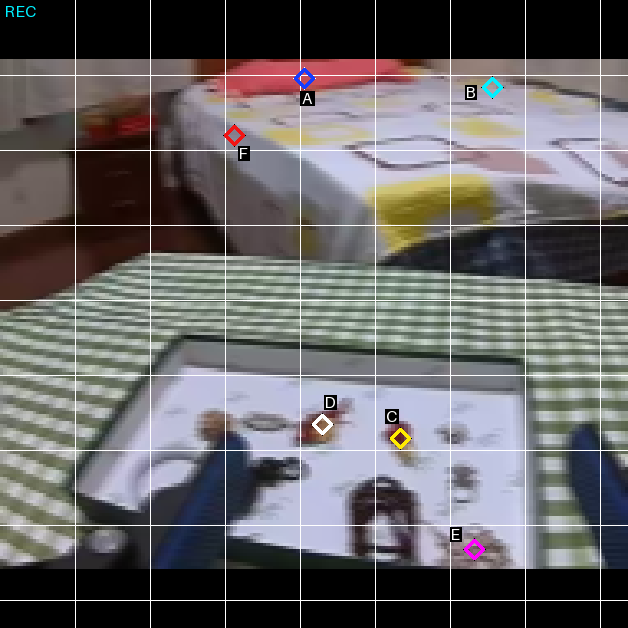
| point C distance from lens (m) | 0.4 |
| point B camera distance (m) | 2.0 |
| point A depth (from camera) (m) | 2.1 |
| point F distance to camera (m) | 1.4 |
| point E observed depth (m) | 0.3 |
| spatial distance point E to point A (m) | 2.2 |
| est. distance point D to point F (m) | 1.2 |
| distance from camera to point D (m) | 0.4 |
